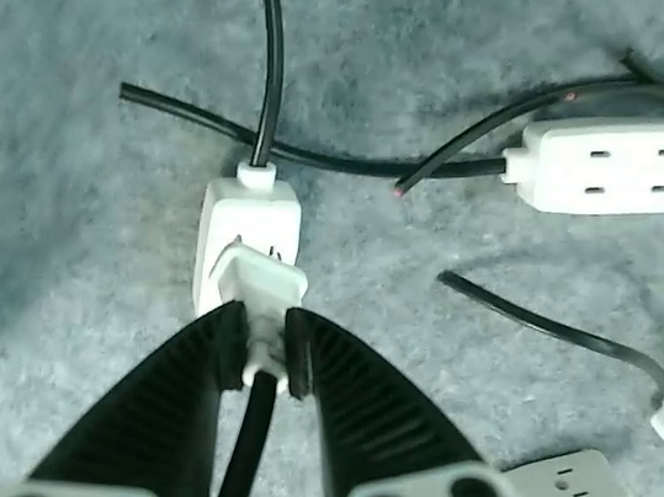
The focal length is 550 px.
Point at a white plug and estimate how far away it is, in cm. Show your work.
Location: (577, 166)
Endpoints: (594, 118), (594, 214)
Size in pixels = 214 - 118 = 96 px
Real size ≈ 3.2 cm
Distance from the camera = focal length × real size / size in pixels = 550 × 3.2 / 96 = 18.3 cm
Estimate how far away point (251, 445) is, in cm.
9.8
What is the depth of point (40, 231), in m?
0.187
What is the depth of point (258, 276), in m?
0.138
